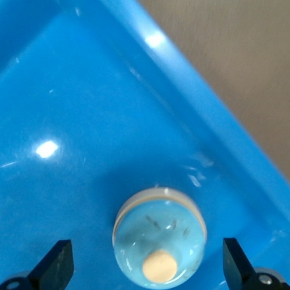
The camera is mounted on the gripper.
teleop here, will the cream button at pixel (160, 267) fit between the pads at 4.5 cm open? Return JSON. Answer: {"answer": true}
